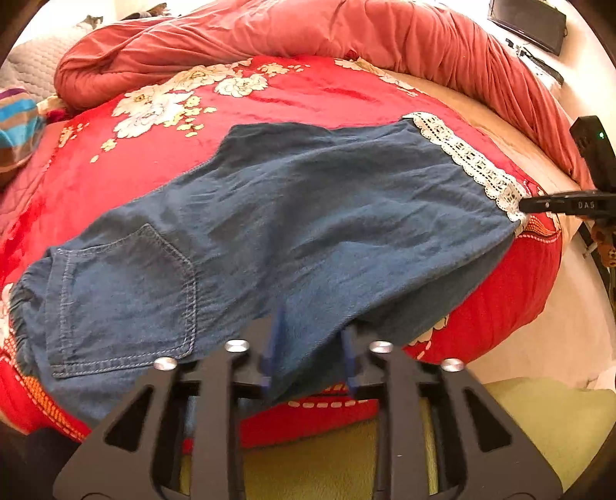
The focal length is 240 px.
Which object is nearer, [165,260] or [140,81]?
[165,260]

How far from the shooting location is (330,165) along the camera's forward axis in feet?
0.61

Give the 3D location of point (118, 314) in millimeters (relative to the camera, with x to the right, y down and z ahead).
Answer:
(-121, 44, 112)

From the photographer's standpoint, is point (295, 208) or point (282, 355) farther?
point (295, 208)

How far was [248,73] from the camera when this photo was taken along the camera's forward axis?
404mm

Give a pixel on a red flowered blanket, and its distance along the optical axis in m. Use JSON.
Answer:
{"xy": [269, 107], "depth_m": 0.307}

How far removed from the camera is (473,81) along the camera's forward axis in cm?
45.9

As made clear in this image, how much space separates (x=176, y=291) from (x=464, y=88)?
0.88m

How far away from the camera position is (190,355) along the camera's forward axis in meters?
0.11

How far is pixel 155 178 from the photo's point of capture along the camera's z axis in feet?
0.68

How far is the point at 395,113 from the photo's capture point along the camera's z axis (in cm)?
31.5

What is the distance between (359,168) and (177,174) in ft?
0.59

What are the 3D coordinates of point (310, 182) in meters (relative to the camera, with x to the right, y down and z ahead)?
(0.002, -0.048, 0.177)

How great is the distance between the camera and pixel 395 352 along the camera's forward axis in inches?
2.91

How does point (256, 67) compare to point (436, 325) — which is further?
point (256, 67)

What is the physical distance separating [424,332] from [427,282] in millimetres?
34

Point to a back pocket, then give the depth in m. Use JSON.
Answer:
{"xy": [123, 296], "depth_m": 0.121}

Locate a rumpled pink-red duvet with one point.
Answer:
[308,34]

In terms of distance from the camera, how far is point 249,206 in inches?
6.30

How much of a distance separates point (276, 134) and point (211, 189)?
8.8 centimetres
